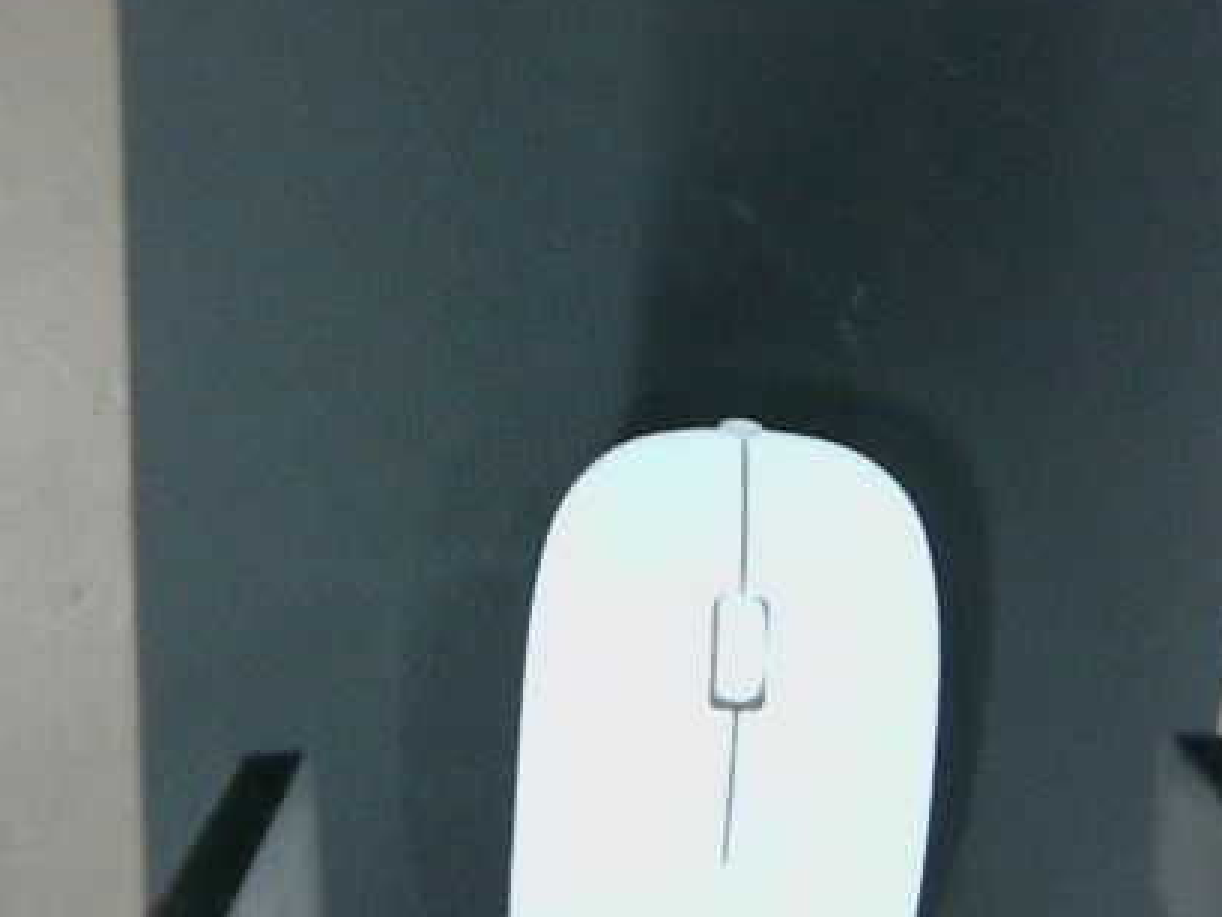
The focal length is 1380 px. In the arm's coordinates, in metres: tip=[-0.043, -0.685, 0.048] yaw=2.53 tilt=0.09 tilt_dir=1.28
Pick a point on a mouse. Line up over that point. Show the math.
Mouse: pixel (730, 706)
Spot straight below the gripper: (711, 679)
Gap right in the image ~ 0.003 m
Gap up in the image ~ -0.004 m
Image right, in the arm's axes = (cos(yaw), sin(yaw)) = (cos(2.53), sin(2.53)) = (-0.819, 0.574)
Image up, in the arm's axes = (-sin(yaw), cos(yaw)) = (-0.574, -0.819)
Move = gap right * image right + gap up * image up = 0.003 * (-0.819, 0.574) + (-0.004) * (-0.574, -0.819) = (0.000, 0.005) m
New position = tip + move = (-0.043, -0.685) + (0.000, 0.005) = (-0.043, -0.680) m
Distance to move = sqrt(0.000**2 + 0.005**2) = 0.005 m
Lined up before moving (within 0.02 m)? 0.005 < 0.02, so yes
